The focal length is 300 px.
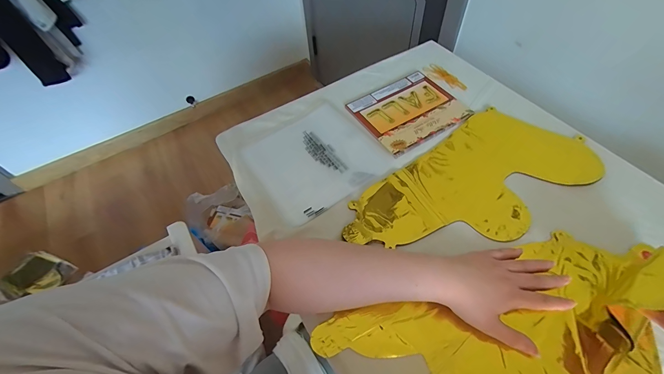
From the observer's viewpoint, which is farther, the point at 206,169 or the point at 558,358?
the point at 206,169

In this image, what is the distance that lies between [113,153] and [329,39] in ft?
4.199

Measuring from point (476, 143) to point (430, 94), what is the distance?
14.8 centimetres

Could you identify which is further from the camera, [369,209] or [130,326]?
[369,209]

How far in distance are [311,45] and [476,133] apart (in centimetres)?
136.8

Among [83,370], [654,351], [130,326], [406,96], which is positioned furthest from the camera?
[406,96]

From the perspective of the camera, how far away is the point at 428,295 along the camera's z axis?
362 mm

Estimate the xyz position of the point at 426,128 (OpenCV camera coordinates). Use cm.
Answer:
(17.7, -10.9, 56.0)

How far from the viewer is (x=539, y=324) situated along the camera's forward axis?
376 millimetres

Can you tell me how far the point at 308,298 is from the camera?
353 mm

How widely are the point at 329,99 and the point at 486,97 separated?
1.030 ft

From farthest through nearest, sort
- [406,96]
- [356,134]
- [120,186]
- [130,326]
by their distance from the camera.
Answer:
[120,186] > [406,96] > [356,134] > [130,326]

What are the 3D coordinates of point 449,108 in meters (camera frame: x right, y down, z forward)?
(0.228, -0.152, 0.584)

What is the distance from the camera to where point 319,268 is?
352 mm

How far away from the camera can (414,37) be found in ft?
3.296

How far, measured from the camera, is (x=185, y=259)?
0.320 meters

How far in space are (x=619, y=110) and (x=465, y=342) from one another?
0.658 m

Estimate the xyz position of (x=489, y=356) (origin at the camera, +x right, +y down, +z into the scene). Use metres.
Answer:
(0.187, 0.201, 0.357)

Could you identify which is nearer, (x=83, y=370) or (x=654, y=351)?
(x=83, y=370)

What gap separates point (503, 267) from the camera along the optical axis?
38.7cm

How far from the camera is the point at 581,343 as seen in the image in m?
0.356

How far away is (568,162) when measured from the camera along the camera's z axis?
1.574 feet

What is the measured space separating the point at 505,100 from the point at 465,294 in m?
0.434
